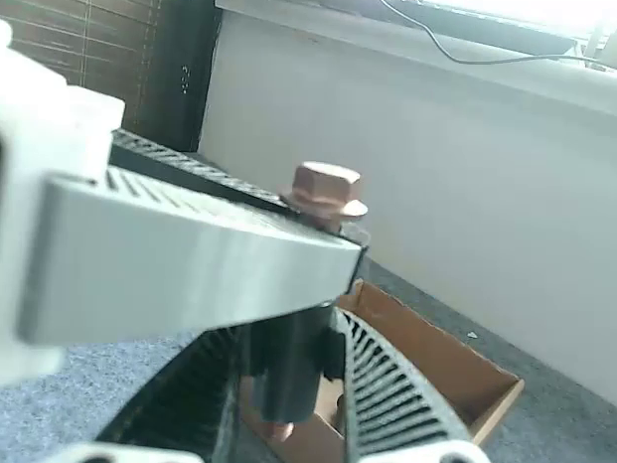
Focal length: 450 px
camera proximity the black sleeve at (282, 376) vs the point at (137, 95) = black sleeve at (282, 376)
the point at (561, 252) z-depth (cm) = 42
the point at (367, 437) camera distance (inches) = 3
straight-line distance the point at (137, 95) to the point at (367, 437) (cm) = 70
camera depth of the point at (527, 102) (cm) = 42
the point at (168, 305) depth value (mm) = 67
